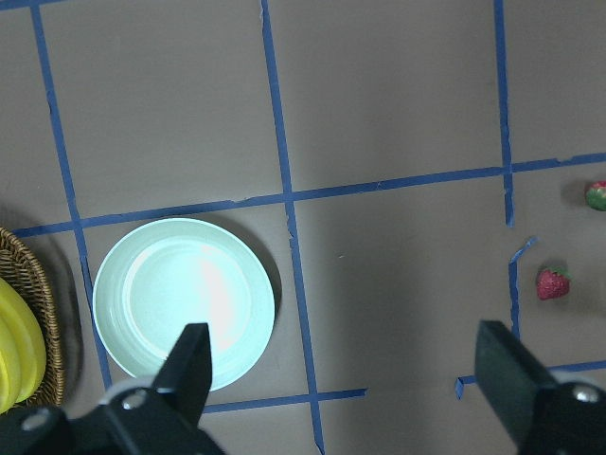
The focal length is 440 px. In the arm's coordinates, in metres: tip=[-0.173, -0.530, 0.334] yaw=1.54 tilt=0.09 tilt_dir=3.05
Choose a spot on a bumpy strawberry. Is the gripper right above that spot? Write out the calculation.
Bumpy strawberry: at (554, 280)
Going straight down, the gripper lands at: (326, 225)
Gap right in the picture: about 0.240 m
Gap up in the picture: about -0.058 m
Picture right, in the arm's axes = (cos(yaw), sin(yaw)) = (cos(1.54), sin(1.54)) = (0.031, 1.000)
Picture up, in the arm's axes = (-sin(yaw), cos(yaw)) = (-1.000, 0.031)
Move = gap right * picture right + gap up * picture up = 0.240 * (0.031, 1.000) + (-0.058) * (-1.000, 0.031) = (0.065, 0.238) m
New position = tip + move = (-0.173, -0.530) + (0.065, 0.238) = (-0.108, -0.292) m
Distance to move = sqrt(0.065^2 + 0.238^2) = 0.247 m
Lined up (within 0.02 m)? 0.247 >= 0.02, so no
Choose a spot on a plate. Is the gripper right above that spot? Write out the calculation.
Plate: at (177, 272)
Going straight down, the gripper lands at: (326, 225)
Gap right in the picture: about -0.167 m
Gap up in the picture: about -0.050 m
Picture right, in the arm's axes = (cos(yaw), sin(yaw)) = (cos(1.54), sin(1.54)) = (0.031, 1.000)
Picture up, in the arm's axes = (-sin(yaw), cos(yaw)) = (-1.000, 0.031)
Move = gap right * picture right + gap up * picture up = -0.167 * (0.031, 1.000) + (-0.050) * (-1.000, 0.031) = (0.045, -0.169) m
New position = tip + move = (-0.173, -0.530) + (0.045, -0.169) = (-0.128, -0.699) m
Distance to move = sqrt(0.045^2 + (-0.169)^2) = 0.175 m
Lined up (within 0.02 m)? 0.175 >= 0.02, so no
